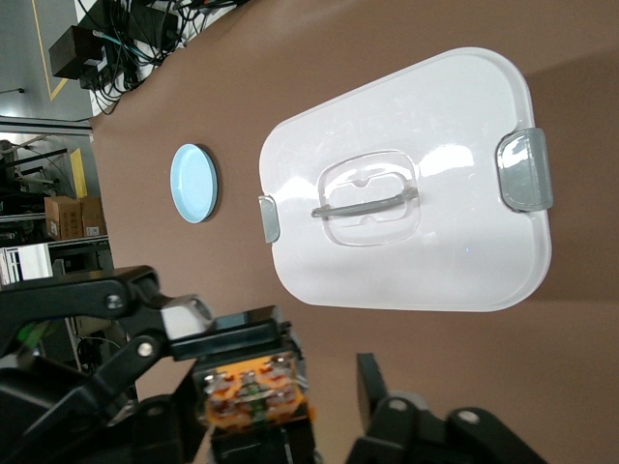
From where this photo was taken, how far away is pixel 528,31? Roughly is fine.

415 millimeters

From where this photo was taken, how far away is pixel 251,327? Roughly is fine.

123 millimeters

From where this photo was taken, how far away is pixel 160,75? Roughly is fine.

948 millimeters

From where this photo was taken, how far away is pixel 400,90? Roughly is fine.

359 millimeters

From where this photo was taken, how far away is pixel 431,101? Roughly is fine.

341 millimeters

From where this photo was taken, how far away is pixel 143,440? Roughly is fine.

95 millimeters

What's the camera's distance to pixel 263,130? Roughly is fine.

719 millimeters

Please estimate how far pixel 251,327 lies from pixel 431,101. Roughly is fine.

296 millimeters

